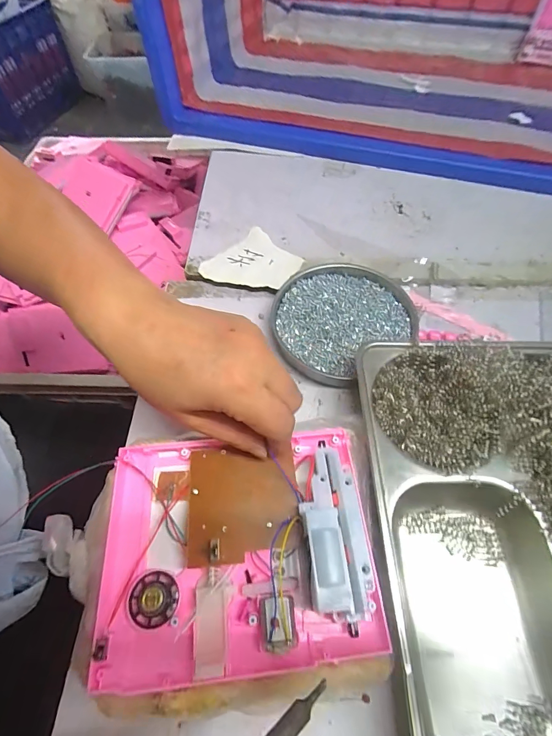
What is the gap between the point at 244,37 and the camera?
669mm

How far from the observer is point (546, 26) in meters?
0.61

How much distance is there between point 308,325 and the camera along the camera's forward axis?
1.160 ft

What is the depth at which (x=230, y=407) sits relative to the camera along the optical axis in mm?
193

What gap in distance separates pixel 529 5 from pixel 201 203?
694 mm

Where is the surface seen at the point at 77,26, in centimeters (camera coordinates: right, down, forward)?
(-98.0, -168.5, 173.6)

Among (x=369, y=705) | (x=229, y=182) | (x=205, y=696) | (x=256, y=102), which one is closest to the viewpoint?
(x=205, y=696)

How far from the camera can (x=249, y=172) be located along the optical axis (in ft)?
1.64

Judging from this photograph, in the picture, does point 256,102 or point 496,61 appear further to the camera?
point 496,61

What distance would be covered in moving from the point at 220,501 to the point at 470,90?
0.76 m

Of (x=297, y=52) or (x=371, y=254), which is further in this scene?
(x=297, y=52)

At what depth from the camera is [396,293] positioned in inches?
14.15

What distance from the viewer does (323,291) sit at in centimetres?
37.0

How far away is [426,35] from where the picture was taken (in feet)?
2.18

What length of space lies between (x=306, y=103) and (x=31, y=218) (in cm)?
49.5

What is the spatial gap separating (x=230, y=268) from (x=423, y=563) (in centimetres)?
32.7

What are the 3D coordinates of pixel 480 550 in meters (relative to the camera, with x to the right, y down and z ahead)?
(0.146, 0.130, 0.251)

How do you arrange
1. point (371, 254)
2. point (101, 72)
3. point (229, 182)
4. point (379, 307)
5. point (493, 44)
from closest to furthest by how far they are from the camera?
point (379, 307), point (371, 254), point (229, 182), point (493, 44), point (101, 72)

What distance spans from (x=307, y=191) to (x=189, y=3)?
1.053ft

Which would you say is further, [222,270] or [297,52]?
[297,52]

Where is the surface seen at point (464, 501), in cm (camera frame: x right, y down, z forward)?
(13.7, 9.7, 25.5)

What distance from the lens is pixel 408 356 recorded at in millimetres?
293

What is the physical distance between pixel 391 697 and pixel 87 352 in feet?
2.15
